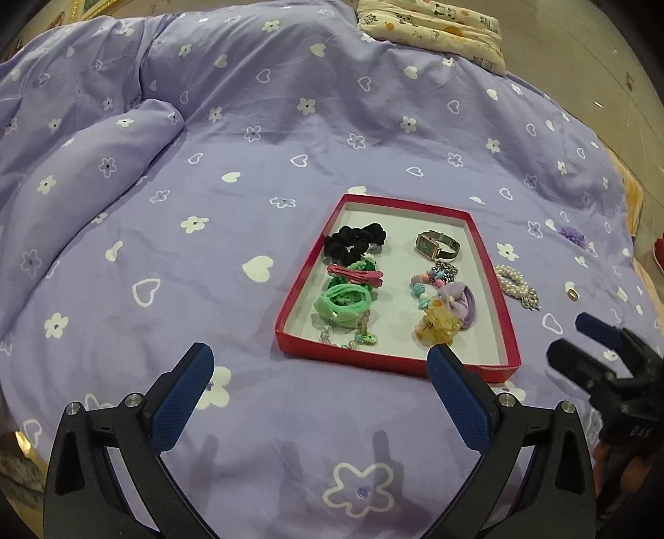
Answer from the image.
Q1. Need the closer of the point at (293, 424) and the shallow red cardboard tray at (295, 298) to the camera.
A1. the point at (293, 424)

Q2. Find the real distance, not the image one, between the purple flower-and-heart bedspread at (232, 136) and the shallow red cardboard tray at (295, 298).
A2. roughly 48.5 centimeters

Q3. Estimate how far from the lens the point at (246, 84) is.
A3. roughly 47.7 centimeters

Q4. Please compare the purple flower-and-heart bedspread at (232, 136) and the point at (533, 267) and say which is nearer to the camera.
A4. the point at (533, 267)

